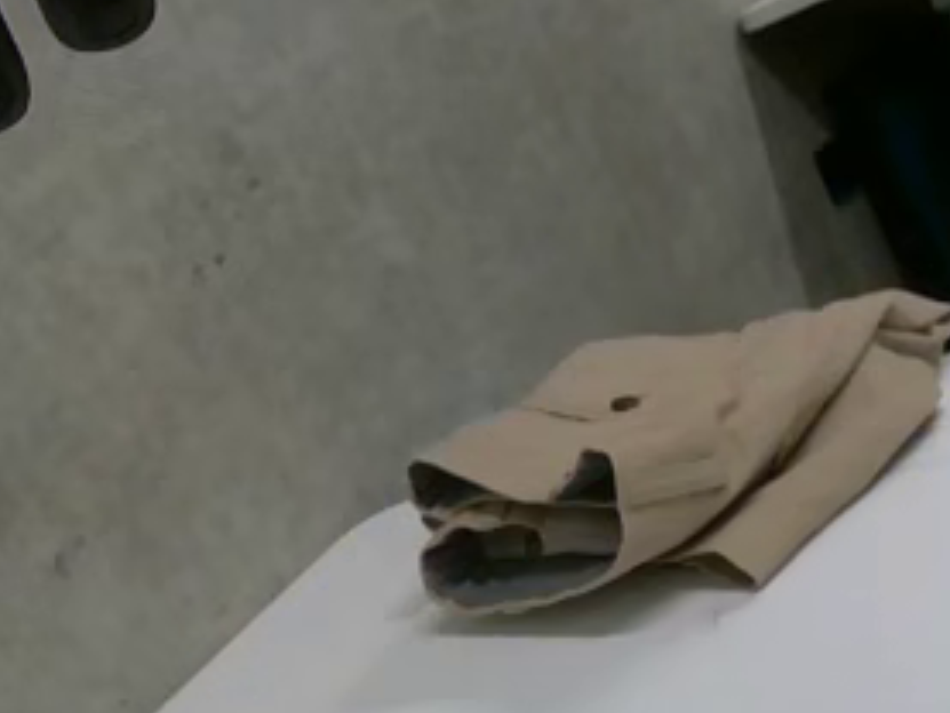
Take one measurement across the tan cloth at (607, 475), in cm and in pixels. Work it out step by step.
Actual span ~ 25.0 cm
Endpoints: (418, 509), (928, 419)
Span in the image = sqrt((928 - 418)**2 + (509 - 419)**2) = 518 px
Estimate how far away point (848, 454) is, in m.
0.609
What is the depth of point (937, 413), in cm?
64.6
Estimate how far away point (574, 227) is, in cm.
129.8
